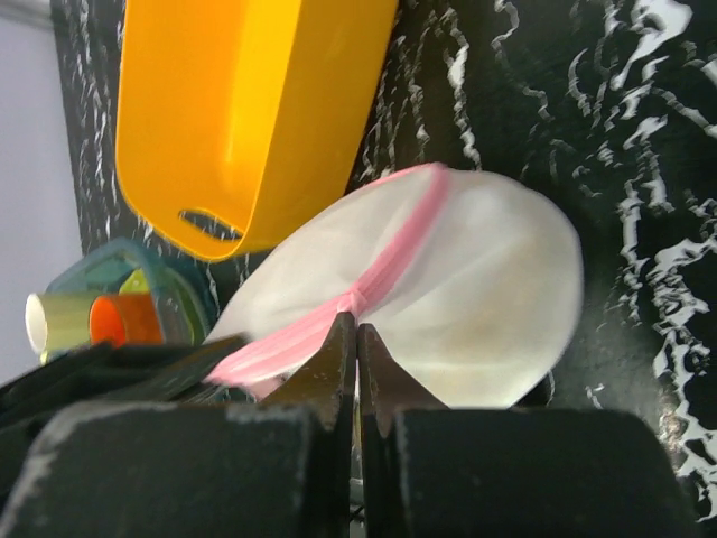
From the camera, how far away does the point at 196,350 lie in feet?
0.668

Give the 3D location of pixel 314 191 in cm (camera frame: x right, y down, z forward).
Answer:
(-3.9, -6.6, 35.0)

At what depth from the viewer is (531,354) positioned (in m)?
0.246

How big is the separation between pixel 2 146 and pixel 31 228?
0.138 m

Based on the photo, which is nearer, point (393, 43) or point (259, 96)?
point (393, 43)

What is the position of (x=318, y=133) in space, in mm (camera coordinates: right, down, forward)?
(-33, -103, 323)

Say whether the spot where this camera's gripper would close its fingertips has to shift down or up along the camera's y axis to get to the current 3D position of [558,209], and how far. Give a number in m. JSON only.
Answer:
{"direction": "up", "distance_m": 0.063}

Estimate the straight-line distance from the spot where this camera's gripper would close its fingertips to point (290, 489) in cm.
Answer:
11.5

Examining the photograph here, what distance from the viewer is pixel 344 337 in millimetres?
122

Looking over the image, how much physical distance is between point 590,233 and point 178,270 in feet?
1.542

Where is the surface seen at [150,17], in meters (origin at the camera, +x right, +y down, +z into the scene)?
(-0.187, -0.226, 0.382)

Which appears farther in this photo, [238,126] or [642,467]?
[238,126]

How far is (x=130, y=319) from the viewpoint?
478 mm

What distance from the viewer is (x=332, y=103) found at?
0.320 m

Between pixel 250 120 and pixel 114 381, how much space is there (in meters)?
0.338

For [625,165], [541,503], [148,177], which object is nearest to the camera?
[541,503]

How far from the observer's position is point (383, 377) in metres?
0.094

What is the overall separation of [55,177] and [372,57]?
0.704m

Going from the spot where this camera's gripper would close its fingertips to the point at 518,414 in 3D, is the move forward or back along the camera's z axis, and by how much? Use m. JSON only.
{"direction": "back", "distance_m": 0.115}

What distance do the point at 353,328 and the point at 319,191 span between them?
242 mm

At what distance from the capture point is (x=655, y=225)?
26.5 centimetres

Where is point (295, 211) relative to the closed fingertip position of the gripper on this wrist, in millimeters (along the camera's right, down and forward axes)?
(-51, -68, 194)

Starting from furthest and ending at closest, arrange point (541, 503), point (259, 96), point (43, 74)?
1. point (43, 74)
2. point (259, 96)
3. point (541, 503)

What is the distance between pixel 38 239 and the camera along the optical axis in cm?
75.4

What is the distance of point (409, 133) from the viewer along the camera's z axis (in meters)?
0.358

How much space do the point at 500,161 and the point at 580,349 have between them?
0.142 m

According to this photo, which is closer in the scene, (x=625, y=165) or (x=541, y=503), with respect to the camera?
(x=541, y=503)
